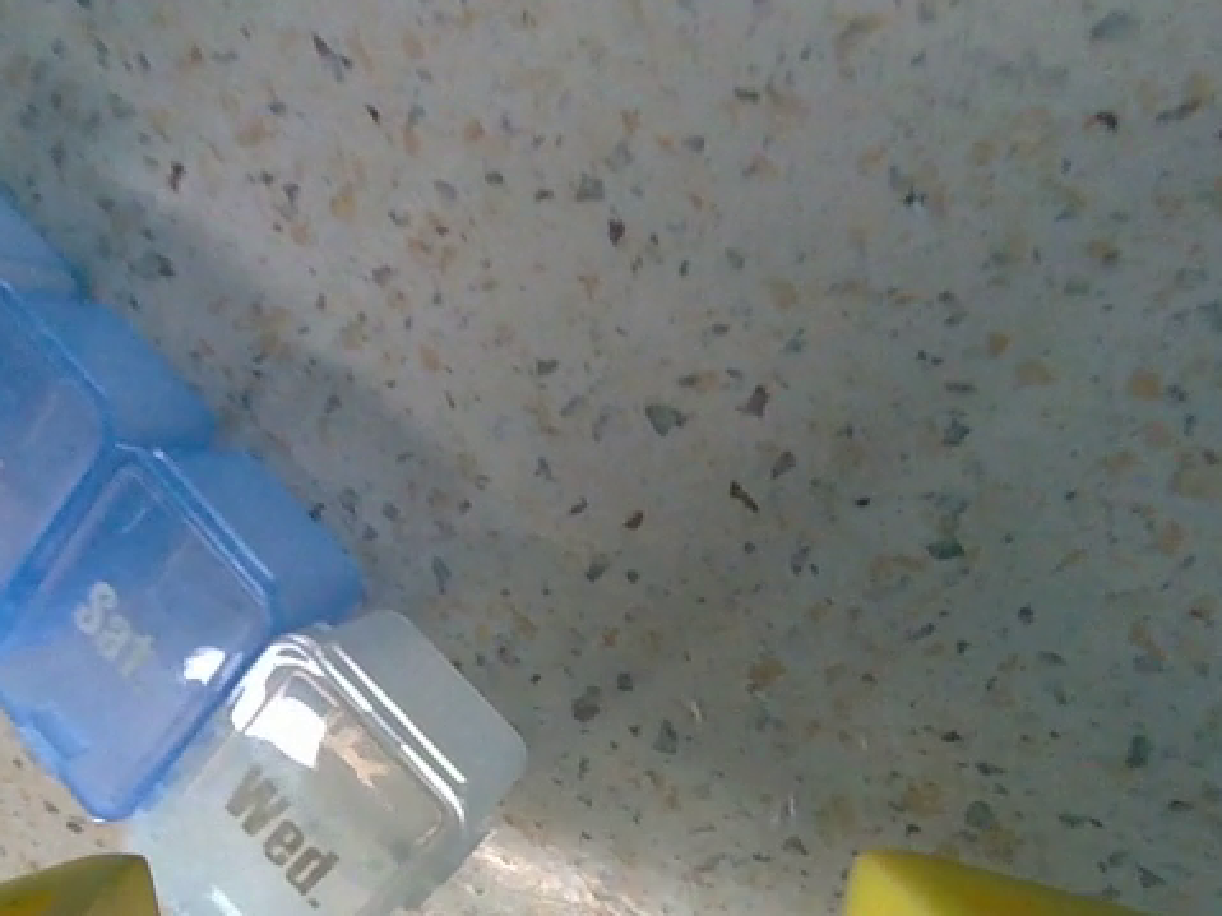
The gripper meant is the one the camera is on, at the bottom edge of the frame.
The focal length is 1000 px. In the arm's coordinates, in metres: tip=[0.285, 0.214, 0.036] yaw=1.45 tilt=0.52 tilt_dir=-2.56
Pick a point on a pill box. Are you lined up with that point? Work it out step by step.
Pill box: pixel (100, 603)
Going straight down, the gripper lands at: (576, 810)
Error right in the image ≈ -0.050 m
Error up in the image ≈ 0.026 m
Image right, in the arm's axes = (cos(yaw), sin(yaw)) = (cos(1.45), sin(1.45)) = (0.121, 0.993)
Image up, in the arm's axes = (-sin(yaw), cos(yaw)) = (-0.993, 0.121)
Move = error right × image right + error up × image up = -0.050 × (0.121, 0.993) + 0.026 × (-0.993, 0.121) = (-0.032, -0.047) m
Goal = tip + move = (0.285, 0.214) + (-0.032, -0.047) = (0.253, 0.167) m
Distance to move = √((-0.032)² + (-0.047)²) = 0.057 m
Lined up (within 0.02 m)? 0.057 ≥ 0.02, so no
